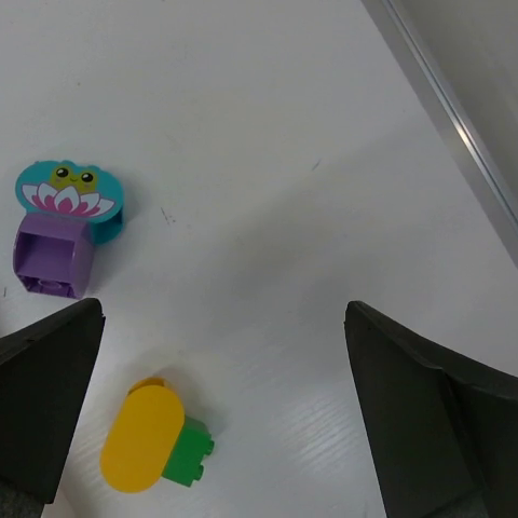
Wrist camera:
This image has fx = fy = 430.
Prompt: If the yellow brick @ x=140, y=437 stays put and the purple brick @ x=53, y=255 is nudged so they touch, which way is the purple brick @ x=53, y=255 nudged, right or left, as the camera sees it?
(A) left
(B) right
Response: (B) right

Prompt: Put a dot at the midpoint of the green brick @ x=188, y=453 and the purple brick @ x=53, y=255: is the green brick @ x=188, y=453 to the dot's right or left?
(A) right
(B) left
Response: (A) right

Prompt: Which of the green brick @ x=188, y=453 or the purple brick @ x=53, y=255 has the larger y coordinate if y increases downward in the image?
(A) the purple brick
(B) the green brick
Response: (B) the green brick

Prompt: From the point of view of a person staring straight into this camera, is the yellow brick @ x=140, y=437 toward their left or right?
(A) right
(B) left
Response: (A) right

